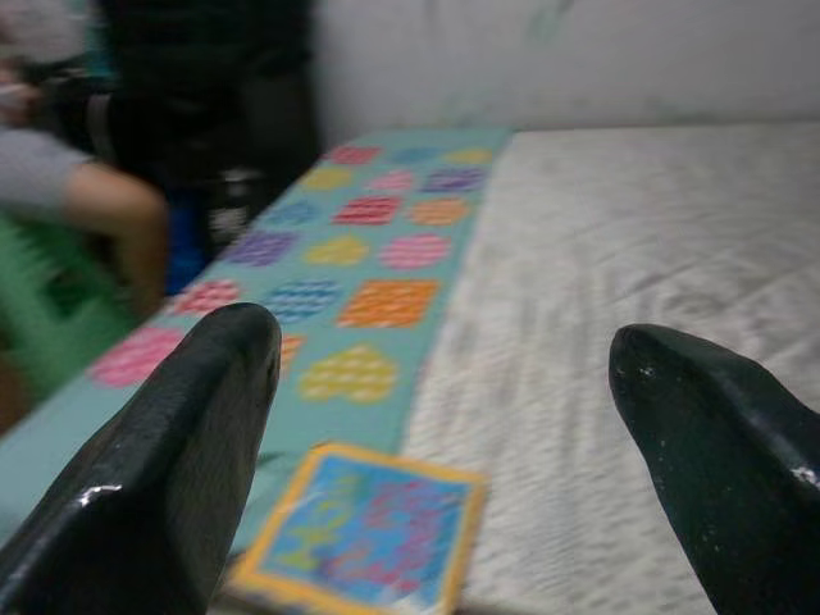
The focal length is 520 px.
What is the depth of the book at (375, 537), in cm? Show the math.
True span ≈ 18.8 cm
Endpoints: (271, 514), (468, 559)
Apparent span = sqrt((468 - 271)^2 + (559 - 514)^2) = 202 px
Depth = focal length * true span / apparent span = 520 * 18.8 / 202 = 48.4 cm
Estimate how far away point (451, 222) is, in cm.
101.1
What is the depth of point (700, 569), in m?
0.076
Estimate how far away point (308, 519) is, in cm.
48.1
